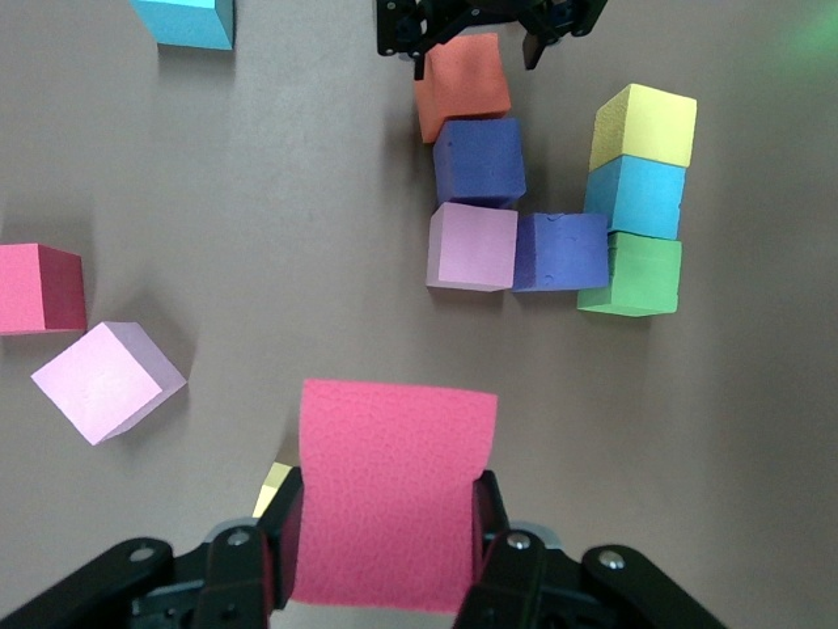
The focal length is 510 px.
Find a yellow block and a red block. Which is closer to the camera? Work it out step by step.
Yellow block: at (647, 123), depth ~ 41.4 cm
Red block: at (42, 287), depth ~ 34.6 cm
Comparison: 34.6 < 41.4
Closer: red block
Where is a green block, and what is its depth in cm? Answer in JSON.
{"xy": [644, 265], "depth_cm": 41.3}
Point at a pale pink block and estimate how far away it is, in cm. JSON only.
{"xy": [111, 376], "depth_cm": 35.1}
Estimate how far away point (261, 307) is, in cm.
42.5
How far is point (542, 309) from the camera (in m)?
0.462
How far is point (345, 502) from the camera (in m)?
0.145
